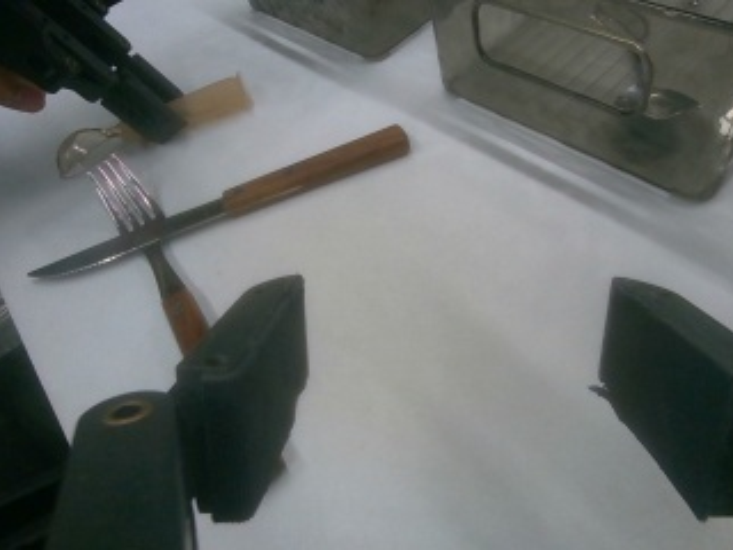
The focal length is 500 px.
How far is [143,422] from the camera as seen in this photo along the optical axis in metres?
0.07

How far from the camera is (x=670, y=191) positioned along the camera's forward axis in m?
0.20

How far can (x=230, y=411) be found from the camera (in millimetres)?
68

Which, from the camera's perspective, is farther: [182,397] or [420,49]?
[420,49]

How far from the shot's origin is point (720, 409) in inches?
2.55

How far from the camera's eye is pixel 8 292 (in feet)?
0.89

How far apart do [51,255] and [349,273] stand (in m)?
0.17

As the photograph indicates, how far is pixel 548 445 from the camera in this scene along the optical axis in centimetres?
16.0

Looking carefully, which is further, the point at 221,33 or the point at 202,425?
the point at 221,33

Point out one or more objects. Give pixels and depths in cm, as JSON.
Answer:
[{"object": "knife", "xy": [211, 207], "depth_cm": 26.0}]

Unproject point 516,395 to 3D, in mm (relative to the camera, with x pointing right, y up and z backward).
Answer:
(53, -43, -172)

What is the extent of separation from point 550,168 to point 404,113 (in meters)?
0.09

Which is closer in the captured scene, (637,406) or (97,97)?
(637,406)

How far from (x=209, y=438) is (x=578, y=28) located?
0.607ft

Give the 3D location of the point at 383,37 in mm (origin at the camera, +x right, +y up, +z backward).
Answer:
(11, 144, -301)

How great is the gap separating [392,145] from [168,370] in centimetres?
14.6

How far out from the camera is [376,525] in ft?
0.53

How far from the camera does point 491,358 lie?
7.17 inches
